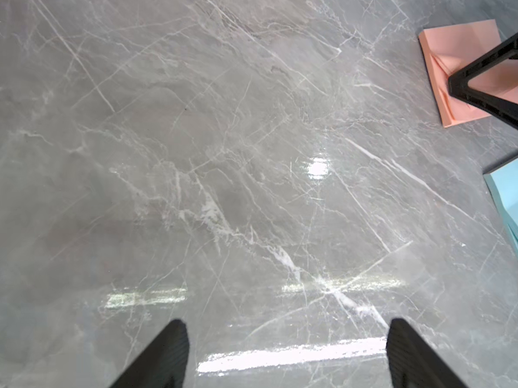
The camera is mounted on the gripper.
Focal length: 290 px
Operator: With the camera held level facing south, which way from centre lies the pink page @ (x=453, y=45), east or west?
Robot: West.
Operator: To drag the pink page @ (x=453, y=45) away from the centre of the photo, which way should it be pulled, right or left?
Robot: Right.
